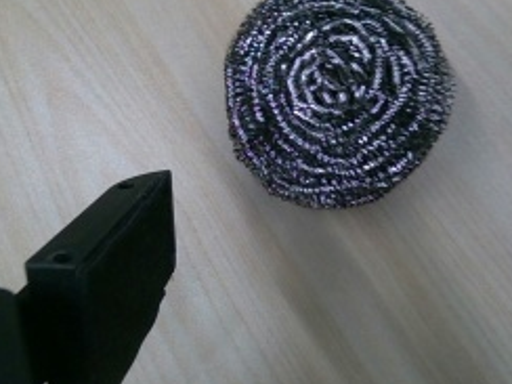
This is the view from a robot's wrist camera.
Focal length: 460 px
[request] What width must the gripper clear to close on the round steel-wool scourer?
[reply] Roughly 5.7 centimeters.
